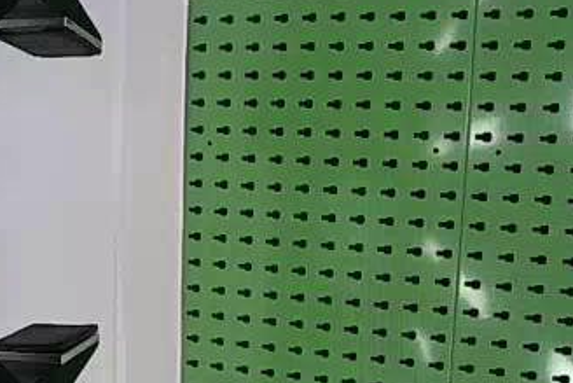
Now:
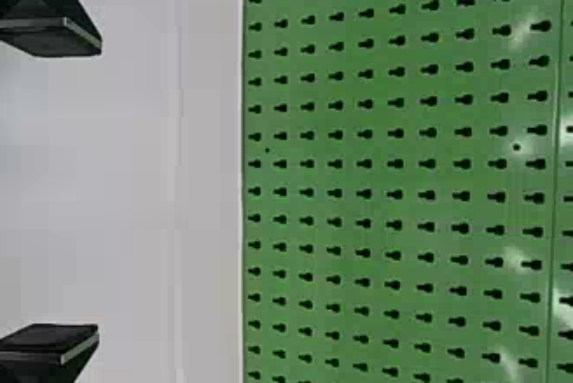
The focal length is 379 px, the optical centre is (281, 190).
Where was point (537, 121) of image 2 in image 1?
[452, 128]
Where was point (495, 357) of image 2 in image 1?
[412, 335]
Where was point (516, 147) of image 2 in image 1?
[435, 150]
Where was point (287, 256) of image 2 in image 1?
[227, 247]
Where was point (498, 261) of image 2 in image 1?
[417, 250]
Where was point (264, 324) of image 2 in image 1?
[203, 313]
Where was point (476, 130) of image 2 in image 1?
[402, 133]
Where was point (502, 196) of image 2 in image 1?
[422, 193]
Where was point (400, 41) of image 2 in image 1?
[340, 46]
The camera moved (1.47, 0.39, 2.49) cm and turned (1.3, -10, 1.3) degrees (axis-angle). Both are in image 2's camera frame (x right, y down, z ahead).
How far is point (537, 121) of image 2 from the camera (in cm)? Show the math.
Same point in image 1: (452, 128)
Lens distortion: small
Corrected for the turn = (452, 128) rotated by (-1.3, 10, -1.3) degrees = (537, 126)
Parallax in y = 126 - 121 = 5 px, too small to triangulate
Depth by eye ≈ 55.2 cm
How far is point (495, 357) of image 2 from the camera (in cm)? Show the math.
Same point in image 1: (412, 335)
Lens distortion: small
Corrected for the turn = (412, 335) rotated by (-1.3, 10, -1.3) degrees = (497, 353)
Parallax in y = 353 - 357 = -4 px, too small to triangulate
Depth by eye ≈ 57.8 cm
